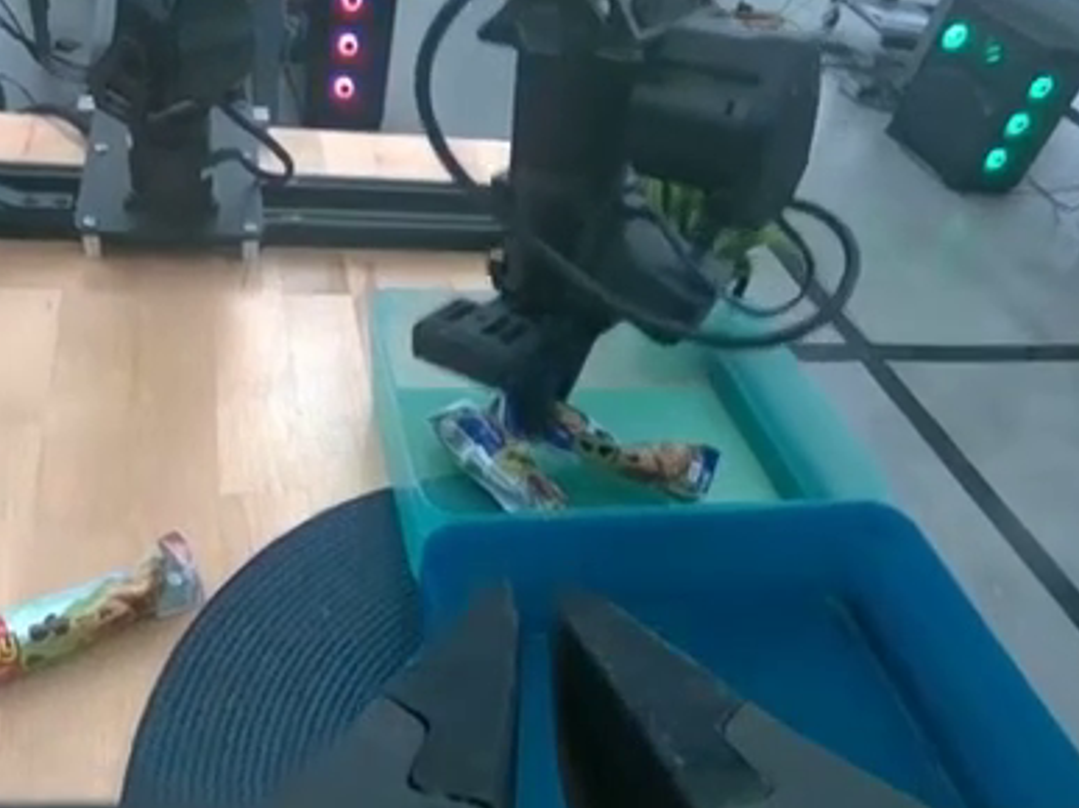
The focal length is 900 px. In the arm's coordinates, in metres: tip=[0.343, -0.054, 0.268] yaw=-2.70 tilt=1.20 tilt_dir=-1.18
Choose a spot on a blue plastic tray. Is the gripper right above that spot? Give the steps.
Blue plastic tray: pixel (801, 589)
Where the gripper would land: below the image
Offset right in the image ≈ 0.228 m
Offset up in the image ≈ 0.264 m
Image right, in the arm's axes = (cos(yaw), sin(yaw)) = (cos(-2.70), sin(-2.70)) = (-0.904, -0.427)
Image up, in the arm's axes = (-sin(yaw), cos(yaw)) = (0.427, -0.904)
Move = offset right · image right + offset up · image up = 0.228 · (-0.904, -0.427) + 0.264 · (0.427, -0.904) = (-0.093, -0.336) m
Target = tip + move = (0.343, -0.054) + (-0.093, -0.336) = (0.250, -0.390) m
Distance to move = √((-0.093)² + (-0.336)²) = 0.349 m
Lined up (within 0.02 m)? 0.349 ≥ 0.02, so no
